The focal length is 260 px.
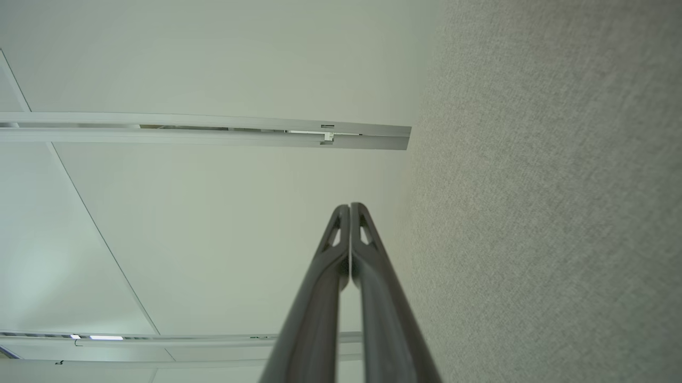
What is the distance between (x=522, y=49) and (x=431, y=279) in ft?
0.725

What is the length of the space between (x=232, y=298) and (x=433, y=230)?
1078 mm

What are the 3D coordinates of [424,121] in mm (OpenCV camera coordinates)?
(104, -85, 323)

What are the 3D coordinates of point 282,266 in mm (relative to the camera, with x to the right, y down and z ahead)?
(-225, 302, 1026)

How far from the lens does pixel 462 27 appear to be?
242 mm

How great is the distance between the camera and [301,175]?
0.810m

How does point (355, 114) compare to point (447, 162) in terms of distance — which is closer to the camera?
point (447, 162)

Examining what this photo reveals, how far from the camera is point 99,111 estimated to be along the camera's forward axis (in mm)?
663

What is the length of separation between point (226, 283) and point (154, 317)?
44.7cm

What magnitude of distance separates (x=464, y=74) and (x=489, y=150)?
83mm

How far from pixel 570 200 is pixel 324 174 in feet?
2.300

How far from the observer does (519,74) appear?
170mm

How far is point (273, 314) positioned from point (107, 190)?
809 millimetres

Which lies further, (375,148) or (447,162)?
(375,148)

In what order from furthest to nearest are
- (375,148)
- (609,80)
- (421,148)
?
(375,148) → (421,148) → (609,80)

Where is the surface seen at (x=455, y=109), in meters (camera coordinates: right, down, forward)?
(0.110, -0.076, 0.248)

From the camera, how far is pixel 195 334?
4.096ft

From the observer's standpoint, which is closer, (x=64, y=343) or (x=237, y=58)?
(x=237, y=58)

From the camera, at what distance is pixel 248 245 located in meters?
0.951

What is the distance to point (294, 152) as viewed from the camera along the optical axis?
0.767 metres

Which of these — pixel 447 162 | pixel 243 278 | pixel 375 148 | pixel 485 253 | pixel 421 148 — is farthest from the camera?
pixel 243 278

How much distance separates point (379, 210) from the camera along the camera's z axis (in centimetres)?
90.4

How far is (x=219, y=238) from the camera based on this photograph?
0.924 meters
